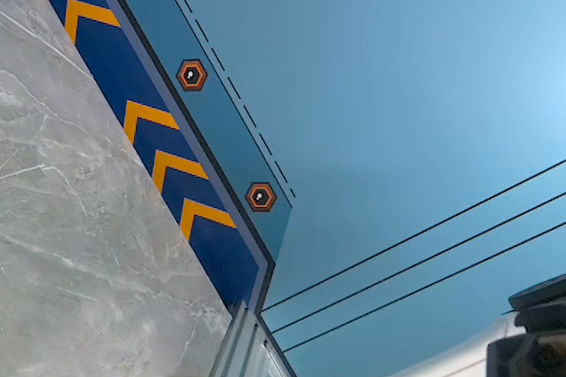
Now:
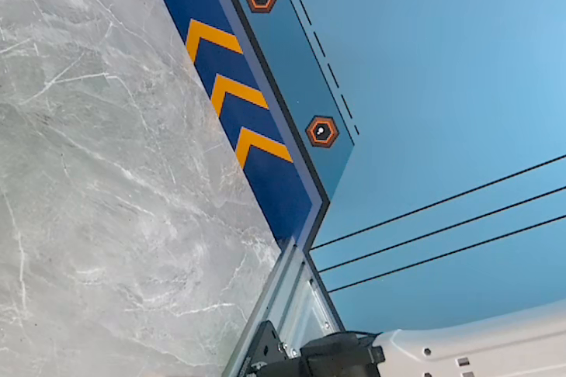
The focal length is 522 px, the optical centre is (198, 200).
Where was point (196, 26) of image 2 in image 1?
[132, 107]
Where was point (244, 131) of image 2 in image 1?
[187, 202]
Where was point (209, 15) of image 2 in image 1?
[144, 96]
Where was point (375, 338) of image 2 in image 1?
out of view
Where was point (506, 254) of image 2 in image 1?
[445, 298]
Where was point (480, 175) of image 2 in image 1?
[412, 225]
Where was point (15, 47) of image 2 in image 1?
out of view
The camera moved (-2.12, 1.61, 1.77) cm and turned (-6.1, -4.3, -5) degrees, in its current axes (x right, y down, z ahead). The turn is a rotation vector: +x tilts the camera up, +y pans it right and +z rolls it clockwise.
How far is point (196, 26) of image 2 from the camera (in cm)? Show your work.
In image 1: (132, 107)
Lens distortion: small, but non-square pixels can throw off triangulation
Depth ≈ 76.2 cm
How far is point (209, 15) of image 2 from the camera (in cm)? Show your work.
In image 1: (144, 96)
Lens distortion: small, but non-square pixels can throw off triangulation
Depth ≈ 75.1 cm
